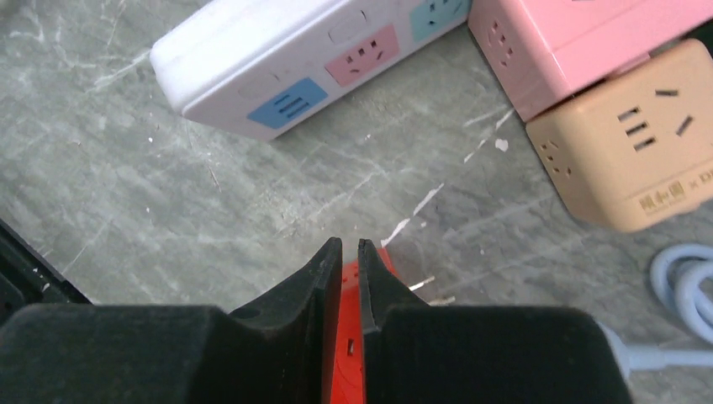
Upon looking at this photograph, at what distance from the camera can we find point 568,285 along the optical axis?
203 millimetres

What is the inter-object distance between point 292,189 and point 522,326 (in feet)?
0.636

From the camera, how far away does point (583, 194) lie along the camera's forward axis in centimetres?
15.9

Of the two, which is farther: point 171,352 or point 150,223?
point 150,223

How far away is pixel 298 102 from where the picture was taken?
17.8 cm

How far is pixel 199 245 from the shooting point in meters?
0.230

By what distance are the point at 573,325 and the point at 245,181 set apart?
0.209 meters

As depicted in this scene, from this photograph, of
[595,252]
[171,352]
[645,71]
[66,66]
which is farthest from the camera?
[66,66]

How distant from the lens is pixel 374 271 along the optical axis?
103 millimetres

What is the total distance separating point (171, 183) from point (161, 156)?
0.018m

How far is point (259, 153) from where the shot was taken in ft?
0.711

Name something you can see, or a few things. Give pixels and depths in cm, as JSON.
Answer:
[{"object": "white power strip", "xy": [310, 59], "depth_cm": 14.6}, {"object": "grey table", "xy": [210, 194], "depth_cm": 22.4}, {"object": "tan cube", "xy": [631, 143], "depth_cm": 13.6}, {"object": "pink cube", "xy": [588, 42], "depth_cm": 12.7}]

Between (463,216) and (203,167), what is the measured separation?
0.520ft

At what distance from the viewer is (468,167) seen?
202 mm

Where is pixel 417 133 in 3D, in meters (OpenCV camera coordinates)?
(0.030, -0.037, 0.203)

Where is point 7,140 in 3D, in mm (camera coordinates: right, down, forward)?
(-235, -39, 239)

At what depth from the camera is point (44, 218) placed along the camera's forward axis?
0.797 feet

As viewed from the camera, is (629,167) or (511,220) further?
(511,220)
